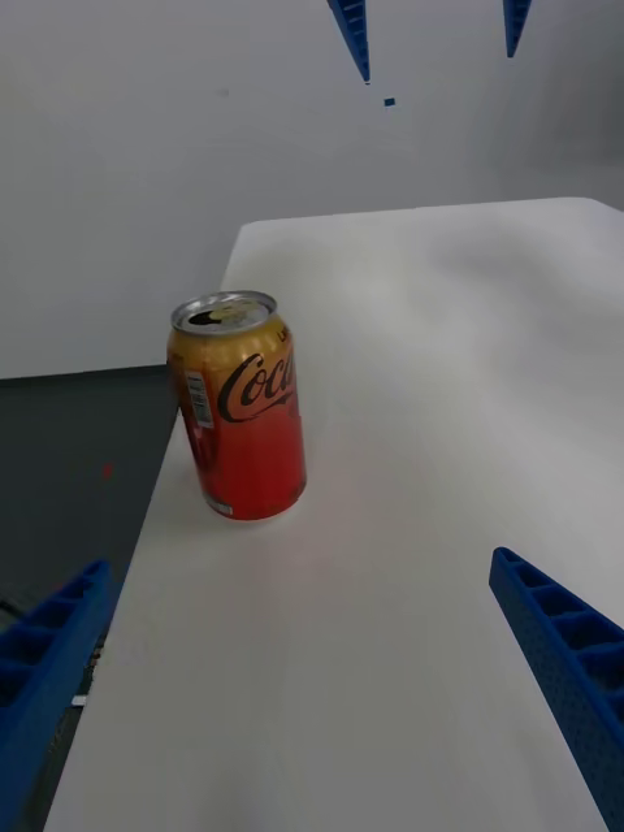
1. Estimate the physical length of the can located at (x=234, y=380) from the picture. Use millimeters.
124 mm
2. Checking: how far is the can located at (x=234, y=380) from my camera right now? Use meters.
0.238 m
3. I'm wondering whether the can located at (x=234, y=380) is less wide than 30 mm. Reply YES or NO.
NO
